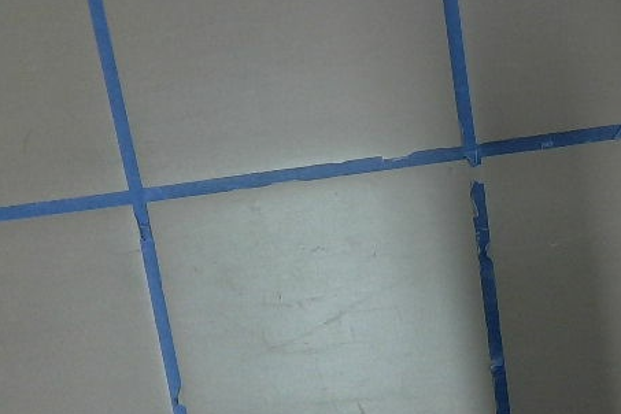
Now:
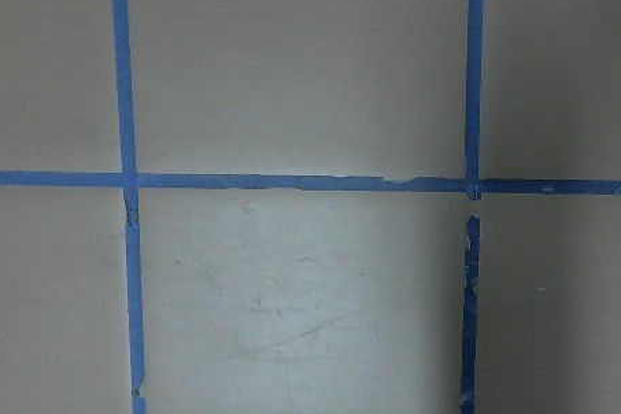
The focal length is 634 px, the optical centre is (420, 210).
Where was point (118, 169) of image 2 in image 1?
[125, 187]
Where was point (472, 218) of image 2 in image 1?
[476, 184]
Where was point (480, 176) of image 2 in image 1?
[477, 140]
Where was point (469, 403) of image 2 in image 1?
[500, 368]
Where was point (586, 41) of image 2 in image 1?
out of view
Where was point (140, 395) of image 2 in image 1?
[180, 403]
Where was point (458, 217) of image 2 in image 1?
[462, 185]
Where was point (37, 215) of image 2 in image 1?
[55, 243]
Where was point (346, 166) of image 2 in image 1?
[343, 151]
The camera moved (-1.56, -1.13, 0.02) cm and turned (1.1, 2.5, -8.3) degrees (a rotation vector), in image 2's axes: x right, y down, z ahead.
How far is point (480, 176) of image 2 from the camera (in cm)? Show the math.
Match in image 1: (477, 140)
Lens distortion: small
Without the rotation = (477, 140) rotated by (-1.1, -2.5, 8.3) degrees = (458, 159)
Disparity in x = 458 − 480 = -22 px
Pixels from centre = 458 − 420 = 38 px
Depth = (focal length × move right − pixels from centre × move ahead) / disparity = (634 × (-1.56) − 38 × 0.02) / (-22) = (-989.04 − 0.76) / (-22) = -989.8 / (-22) = 45.0 cm
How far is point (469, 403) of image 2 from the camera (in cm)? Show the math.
Match in image 1: (500, 368)
Lens distortion: small
Without the rotation = (500, 368) rotated by (-1.1, -2.5, 8.3) degrees = (448, 388)
Disparity in x = 448 − 469 = -21 px
Pixels from centre = 448 − 420 = 28 px
Depth = (focal length × move right − pixels from centre × move ahead) / disparity = (634 × (-1.56) − 28 × 0.02) / (-21) = (-989.04 − 0.56) / (-21) = -989.6 / (-21) = 47.1 cm
